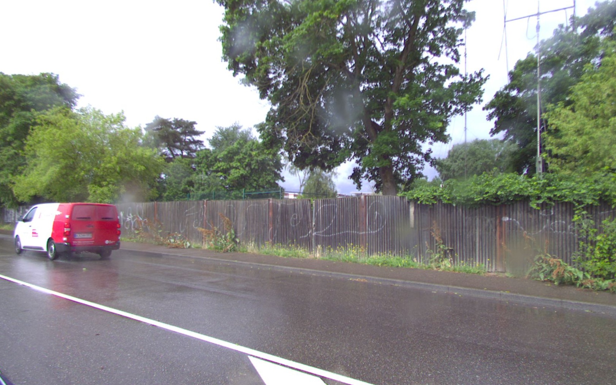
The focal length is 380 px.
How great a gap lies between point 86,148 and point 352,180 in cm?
1662

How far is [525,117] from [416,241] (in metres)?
21.2

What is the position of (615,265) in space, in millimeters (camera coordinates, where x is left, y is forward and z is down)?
(-6539, 7984, 1495)

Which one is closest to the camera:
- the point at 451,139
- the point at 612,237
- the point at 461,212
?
the point at 612,237

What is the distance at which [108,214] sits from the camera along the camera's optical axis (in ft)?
39.6

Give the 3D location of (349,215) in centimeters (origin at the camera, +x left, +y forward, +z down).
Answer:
(-136, 1236, 73)

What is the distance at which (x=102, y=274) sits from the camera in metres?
11.8

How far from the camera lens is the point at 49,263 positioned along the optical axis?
11857 millimetres

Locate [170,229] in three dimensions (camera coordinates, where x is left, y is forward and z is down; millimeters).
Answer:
(6644, 18412, 1755)

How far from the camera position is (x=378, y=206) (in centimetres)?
1180

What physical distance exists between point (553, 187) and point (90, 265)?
12.6 metres

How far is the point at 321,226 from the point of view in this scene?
42.6ft

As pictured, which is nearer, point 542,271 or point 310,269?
point 542,271

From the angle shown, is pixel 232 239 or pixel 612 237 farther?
pixel 232 239

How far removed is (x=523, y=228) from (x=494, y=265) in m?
1.17

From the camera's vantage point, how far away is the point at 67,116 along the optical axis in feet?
82.6

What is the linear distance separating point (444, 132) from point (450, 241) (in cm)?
1343

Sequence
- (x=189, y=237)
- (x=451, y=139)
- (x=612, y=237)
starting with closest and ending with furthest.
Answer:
(x=612, y=237), (x=189, y=237), (x=451, y=139)

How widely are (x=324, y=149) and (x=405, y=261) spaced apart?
1182 centimetres

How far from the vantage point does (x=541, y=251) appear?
9.07 m

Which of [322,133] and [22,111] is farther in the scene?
[22,111]

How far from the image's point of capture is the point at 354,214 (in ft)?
40.0

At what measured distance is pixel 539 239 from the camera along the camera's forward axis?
9169 millimetres
